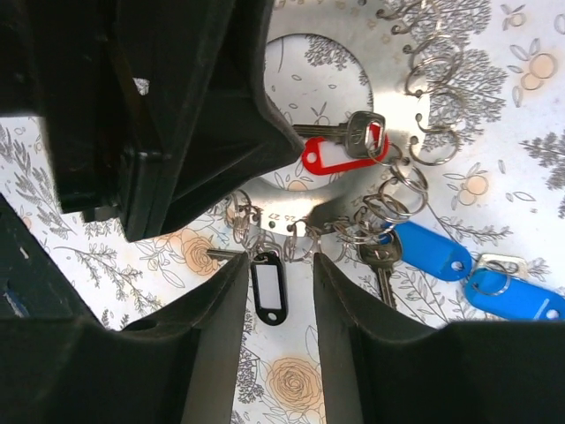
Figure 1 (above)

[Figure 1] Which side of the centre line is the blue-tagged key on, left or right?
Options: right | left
right
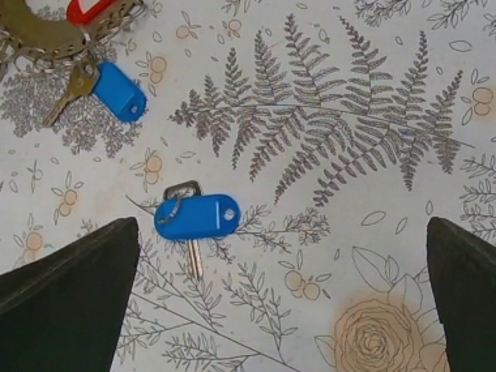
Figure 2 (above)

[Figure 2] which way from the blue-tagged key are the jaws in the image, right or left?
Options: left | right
right
